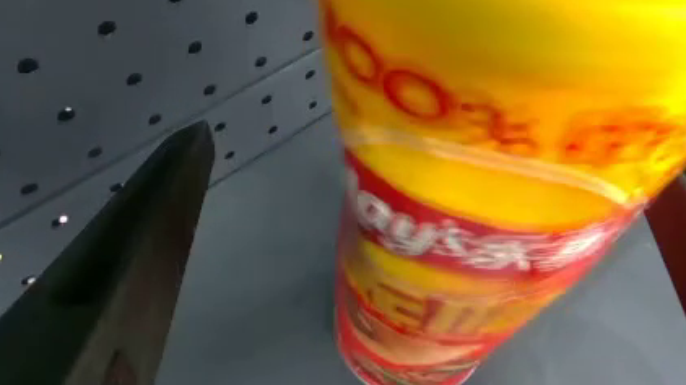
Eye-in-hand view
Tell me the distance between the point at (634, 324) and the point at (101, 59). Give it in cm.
24.1 cm
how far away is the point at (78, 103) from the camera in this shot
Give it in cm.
20.3 cm
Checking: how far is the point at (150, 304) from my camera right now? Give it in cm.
9.4 cm
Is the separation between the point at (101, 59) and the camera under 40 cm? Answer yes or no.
Yes
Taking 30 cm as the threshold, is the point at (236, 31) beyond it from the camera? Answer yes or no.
No
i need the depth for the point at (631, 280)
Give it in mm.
231 mm
